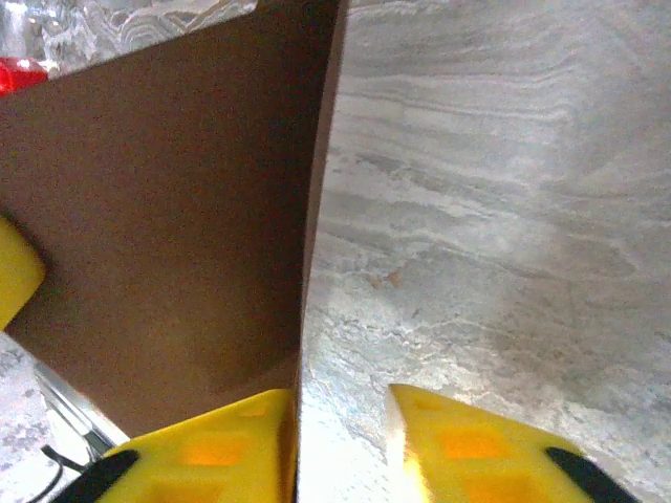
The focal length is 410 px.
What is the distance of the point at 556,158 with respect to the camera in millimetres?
83

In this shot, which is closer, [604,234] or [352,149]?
[604,234]

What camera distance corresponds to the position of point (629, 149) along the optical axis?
0.074 m

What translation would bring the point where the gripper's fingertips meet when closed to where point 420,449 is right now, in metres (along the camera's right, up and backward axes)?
(0.012, 0.004, 0.029)

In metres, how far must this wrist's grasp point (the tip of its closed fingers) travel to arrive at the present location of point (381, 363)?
0.038

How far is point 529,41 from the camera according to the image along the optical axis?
3.16 inches

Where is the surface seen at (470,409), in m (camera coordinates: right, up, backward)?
(0.025, -0.030, -0.077)

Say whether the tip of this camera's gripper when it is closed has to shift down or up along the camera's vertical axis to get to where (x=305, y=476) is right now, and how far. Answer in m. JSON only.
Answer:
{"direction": "down", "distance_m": 0.062}

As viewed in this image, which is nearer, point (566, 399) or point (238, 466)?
point (238, 466)

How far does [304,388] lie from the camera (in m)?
0.160

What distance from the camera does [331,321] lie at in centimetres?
13.9

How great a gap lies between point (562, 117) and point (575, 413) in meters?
0.066

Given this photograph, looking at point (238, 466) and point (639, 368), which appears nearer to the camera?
point (238, 466)

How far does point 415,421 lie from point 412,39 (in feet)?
0.274

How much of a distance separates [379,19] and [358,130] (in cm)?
2.7

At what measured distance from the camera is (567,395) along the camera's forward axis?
0.093 m

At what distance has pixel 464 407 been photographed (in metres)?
0.078

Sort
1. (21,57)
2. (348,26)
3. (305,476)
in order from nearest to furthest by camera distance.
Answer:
(348,26), (305,476), (21,57)

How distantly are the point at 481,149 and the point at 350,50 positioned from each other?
0.145 ft

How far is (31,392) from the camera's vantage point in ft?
1.876

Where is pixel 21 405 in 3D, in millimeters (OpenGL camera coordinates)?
(-439, -213, -564)

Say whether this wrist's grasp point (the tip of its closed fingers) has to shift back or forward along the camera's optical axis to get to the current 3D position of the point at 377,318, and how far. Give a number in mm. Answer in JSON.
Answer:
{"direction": "forward", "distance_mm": 32}

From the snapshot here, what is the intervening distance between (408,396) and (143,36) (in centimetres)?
17.7

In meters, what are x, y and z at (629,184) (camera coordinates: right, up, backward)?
(0.055, 0.013, -0.076)

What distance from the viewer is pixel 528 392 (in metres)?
0.099

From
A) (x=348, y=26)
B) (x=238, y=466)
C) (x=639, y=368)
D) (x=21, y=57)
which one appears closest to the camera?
(x=238, y=466)
